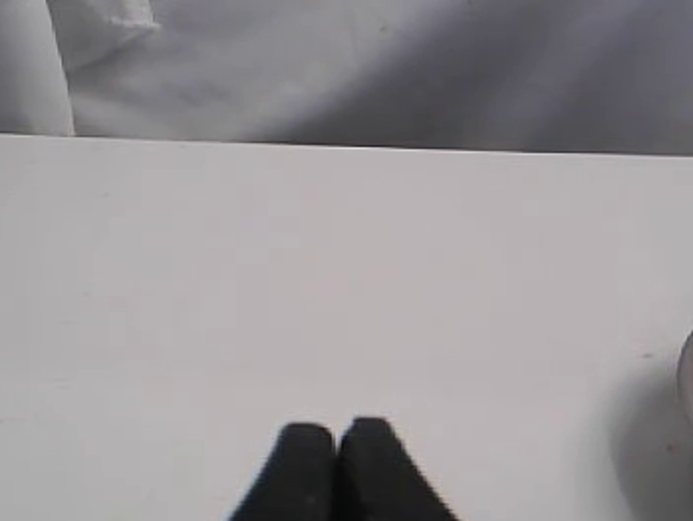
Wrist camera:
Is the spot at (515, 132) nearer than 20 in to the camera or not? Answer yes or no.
No
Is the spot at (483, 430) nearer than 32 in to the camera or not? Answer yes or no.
Yes
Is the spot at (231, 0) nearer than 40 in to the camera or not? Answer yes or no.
Yes
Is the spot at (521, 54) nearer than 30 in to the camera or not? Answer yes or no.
No
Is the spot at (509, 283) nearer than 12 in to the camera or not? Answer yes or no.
No
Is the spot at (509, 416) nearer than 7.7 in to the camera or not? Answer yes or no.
No
